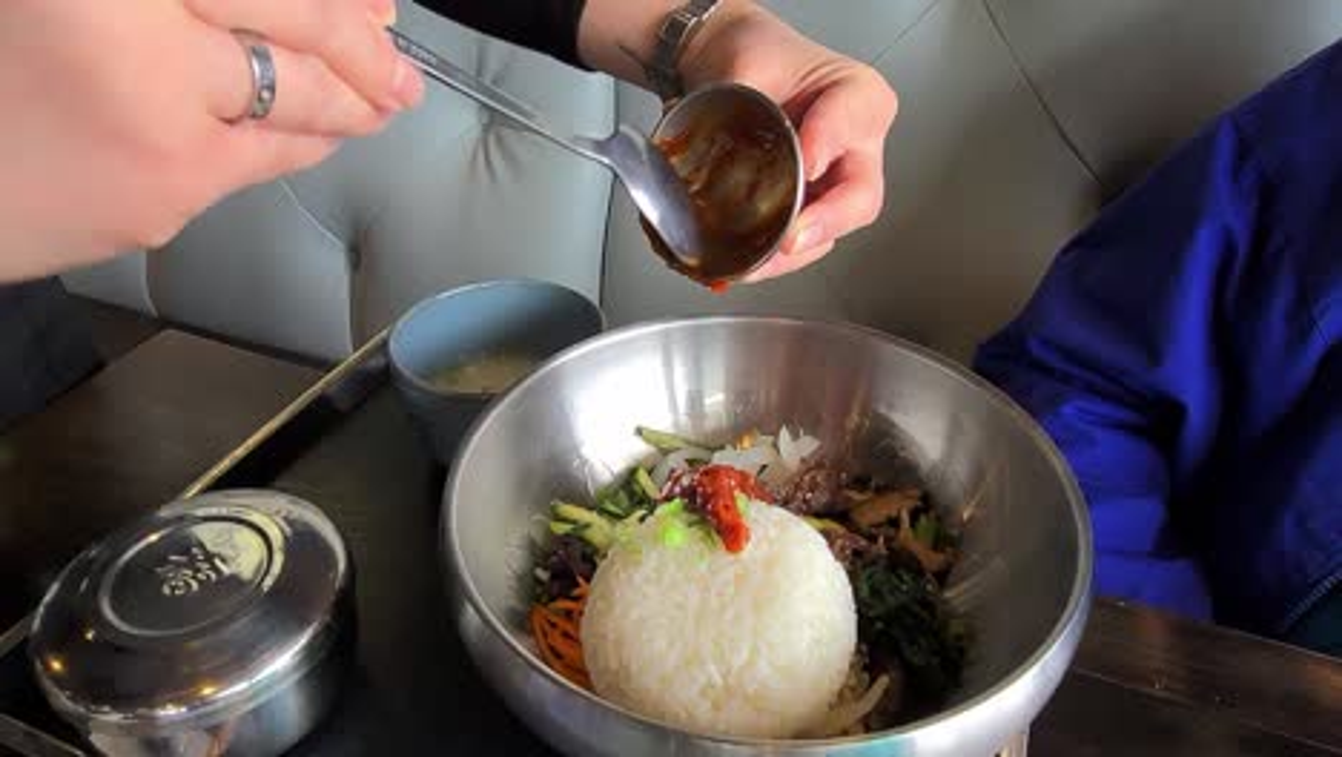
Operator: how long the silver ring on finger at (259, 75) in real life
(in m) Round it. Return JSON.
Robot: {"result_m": 0.02}
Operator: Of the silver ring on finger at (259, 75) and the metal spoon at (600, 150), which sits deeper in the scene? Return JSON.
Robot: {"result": "metal spoon"}
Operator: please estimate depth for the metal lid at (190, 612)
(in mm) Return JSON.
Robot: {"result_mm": 531}
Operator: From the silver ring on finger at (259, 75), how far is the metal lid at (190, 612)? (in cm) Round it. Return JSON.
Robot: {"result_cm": 16}
